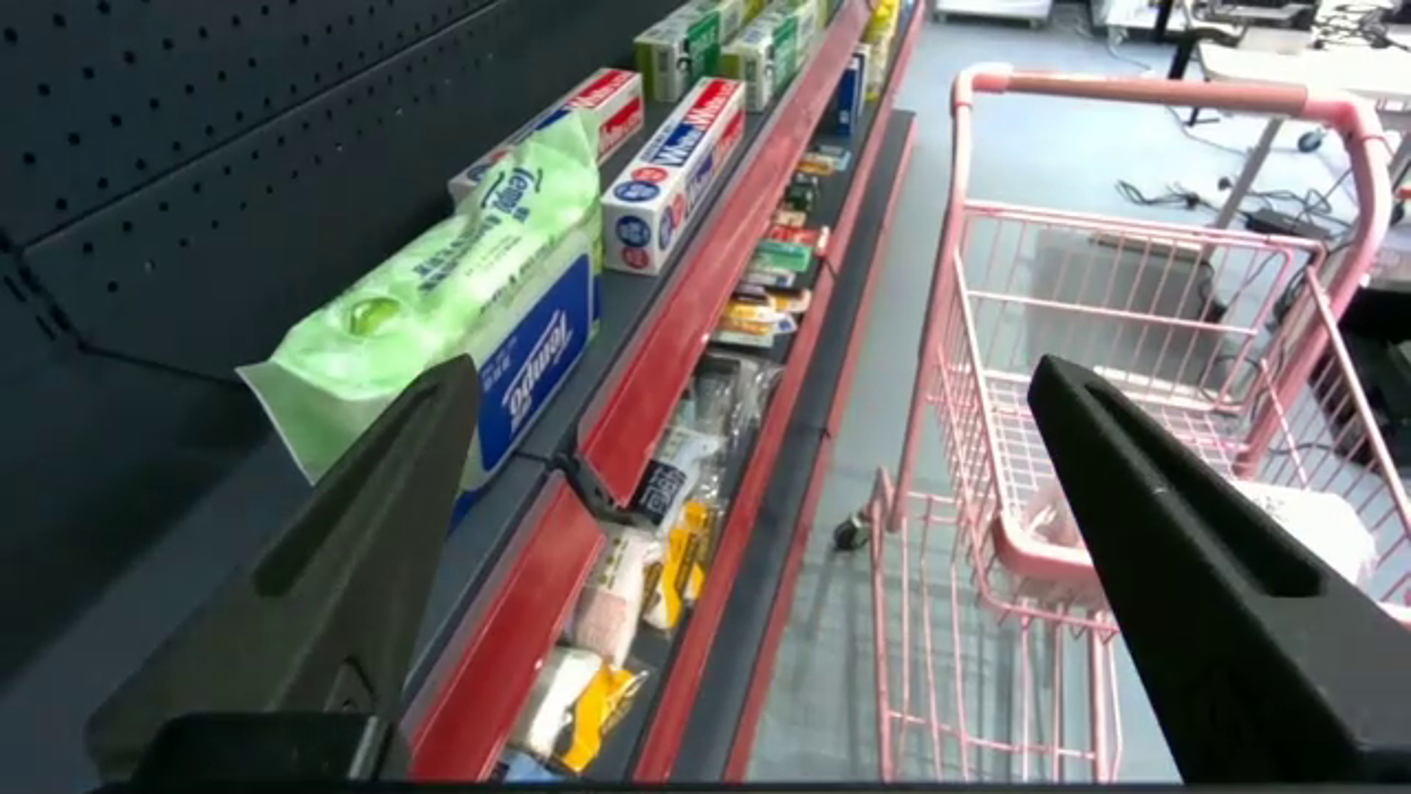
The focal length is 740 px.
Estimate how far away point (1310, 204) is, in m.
2.32
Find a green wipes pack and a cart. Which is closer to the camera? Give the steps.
Green wipes pack: pixel (481, 294), depth ≈ 26.4 cm
Cart: pixel (997, 664), depth ≈ 122.4 cm
Comparison: 26.4 < 122.4
Closer to the camera: green wipes pack
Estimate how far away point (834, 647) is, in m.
1.25
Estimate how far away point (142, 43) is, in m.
0.42
